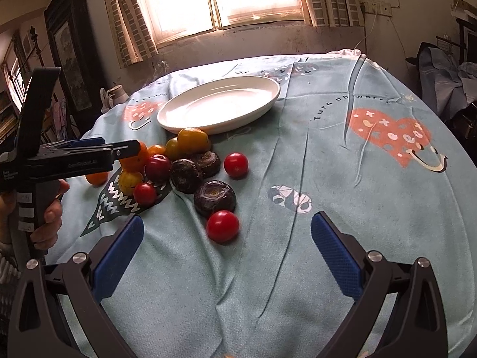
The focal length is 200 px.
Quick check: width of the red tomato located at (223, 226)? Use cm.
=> 3.0 centimeters.
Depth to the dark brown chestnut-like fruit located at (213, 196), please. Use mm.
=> 204 millimeters.
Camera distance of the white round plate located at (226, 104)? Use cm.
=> 42.1 centimeters.
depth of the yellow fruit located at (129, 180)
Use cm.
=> 25.2 centimeters.
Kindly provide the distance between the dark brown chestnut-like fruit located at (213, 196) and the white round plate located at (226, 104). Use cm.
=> 26.5 centimeters.
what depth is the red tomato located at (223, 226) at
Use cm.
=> 17.3 centimeters.
